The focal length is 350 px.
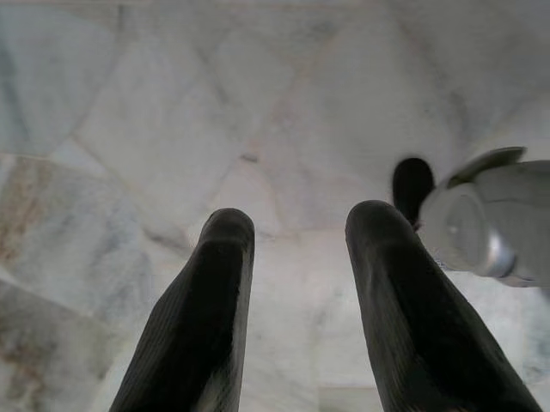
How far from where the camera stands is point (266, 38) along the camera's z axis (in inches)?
24.26

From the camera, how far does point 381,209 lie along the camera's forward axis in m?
0.095

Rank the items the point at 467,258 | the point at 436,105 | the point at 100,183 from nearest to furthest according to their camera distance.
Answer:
the point at 467,258 → the point at 436,105 → the point at 100,183

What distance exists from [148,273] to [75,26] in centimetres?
53.5

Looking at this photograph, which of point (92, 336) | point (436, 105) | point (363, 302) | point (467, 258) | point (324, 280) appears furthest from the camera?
point (92, 336)

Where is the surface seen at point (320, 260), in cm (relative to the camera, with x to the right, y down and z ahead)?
(8.0, 10.2, 65.5)

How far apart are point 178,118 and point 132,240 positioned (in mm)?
271

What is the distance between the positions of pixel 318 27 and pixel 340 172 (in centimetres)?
25.0

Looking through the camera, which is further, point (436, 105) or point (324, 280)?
point (324, 280)

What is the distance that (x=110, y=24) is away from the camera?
0.685 metres

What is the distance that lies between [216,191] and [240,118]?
0.146m

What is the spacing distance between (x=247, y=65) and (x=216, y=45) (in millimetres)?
69

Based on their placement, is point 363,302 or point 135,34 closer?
point 363,302

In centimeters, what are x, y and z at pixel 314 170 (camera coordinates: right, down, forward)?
(6.6, -6.4, 63.2)

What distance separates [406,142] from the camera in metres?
0.595

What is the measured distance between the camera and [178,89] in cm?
65.9

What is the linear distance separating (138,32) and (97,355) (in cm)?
70.4

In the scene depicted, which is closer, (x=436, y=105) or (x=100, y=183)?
(x=436, y=105)

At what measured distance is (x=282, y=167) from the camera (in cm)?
64.2

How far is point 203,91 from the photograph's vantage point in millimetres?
650

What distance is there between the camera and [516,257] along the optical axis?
21.2 cm

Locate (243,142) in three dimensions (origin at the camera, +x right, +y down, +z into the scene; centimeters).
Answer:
(-6.2, -11.7, 64.9)

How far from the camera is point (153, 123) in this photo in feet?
2.229
